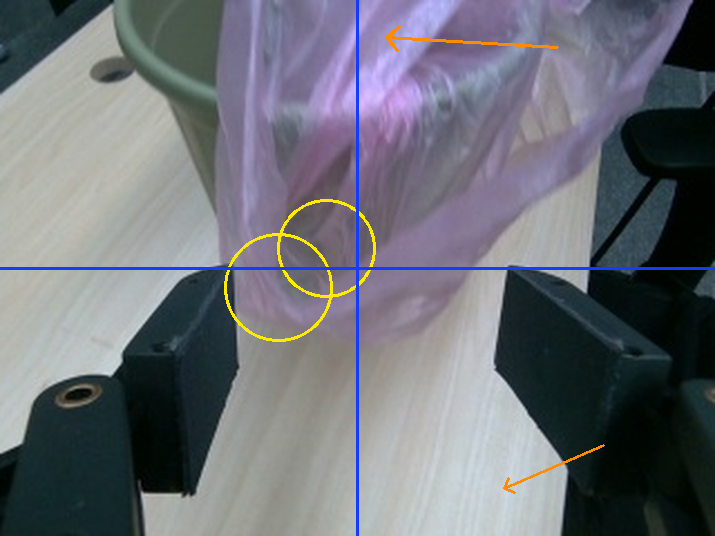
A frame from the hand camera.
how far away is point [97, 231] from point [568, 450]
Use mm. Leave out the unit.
406
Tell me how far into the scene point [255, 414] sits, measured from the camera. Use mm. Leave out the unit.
318
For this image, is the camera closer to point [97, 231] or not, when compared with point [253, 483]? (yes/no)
No
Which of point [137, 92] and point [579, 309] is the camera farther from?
point [137, 92]
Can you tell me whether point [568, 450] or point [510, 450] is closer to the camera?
point [568, 450]
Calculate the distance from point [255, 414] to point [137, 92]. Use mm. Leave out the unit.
373
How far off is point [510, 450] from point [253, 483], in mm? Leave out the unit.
164
